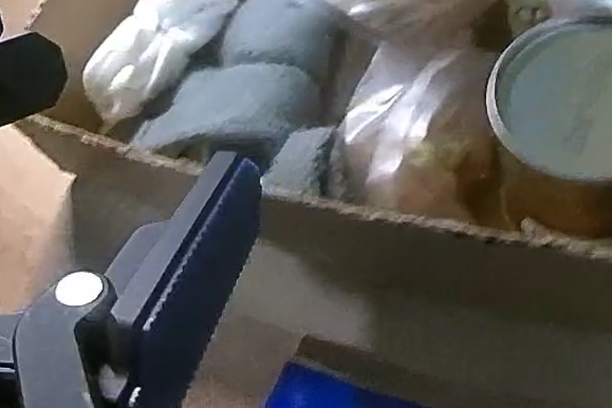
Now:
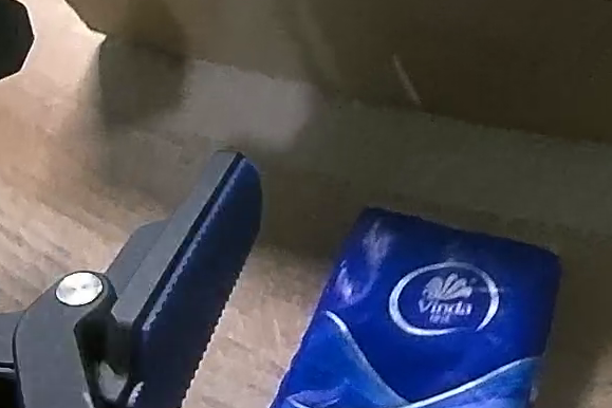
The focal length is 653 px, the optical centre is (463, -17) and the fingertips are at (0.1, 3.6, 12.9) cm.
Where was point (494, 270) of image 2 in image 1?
out of view
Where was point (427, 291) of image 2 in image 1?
out of view
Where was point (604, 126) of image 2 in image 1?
[494, 302]
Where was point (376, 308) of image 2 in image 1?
out of view
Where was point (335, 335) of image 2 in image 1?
out of view
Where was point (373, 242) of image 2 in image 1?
[293, 393]
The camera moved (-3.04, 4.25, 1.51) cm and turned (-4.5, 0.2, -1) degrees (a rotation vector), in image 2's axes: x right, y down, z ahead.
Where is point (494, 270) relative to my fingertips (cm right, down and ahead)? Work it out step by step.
Match in image 1: out of view, so can't triangulate
Depth by eye: about 14.5 cm
Right of the camera: about 0.7 cm
Down from the camera: about 6.8 cm
Offset = (right, down, depth) - fingertips = (0.7, 6.8, 14.5) - (0.1, 3.6, 12.9) = (0.6, 3.2, 1.6) cm
If I closed now, would that point be between the fingertips? no
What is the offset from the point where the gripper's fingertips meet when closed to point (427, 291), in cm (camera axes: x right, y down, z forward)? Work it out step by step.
Match in image 1: out of view, so can't triangulate
Depth by eye: about 14.4 cm
Right of the camera: about -0.9 cm
Down from the camera: about 7.4 cm
Offset = (right, down, depth) - fingertips = (-0.9, 7.4, 14.4) - (0.1, 3.6, 12.9) = (-1.0, 3.8, 1.5) cm
If I closed now, would that point be between the fingertips? no
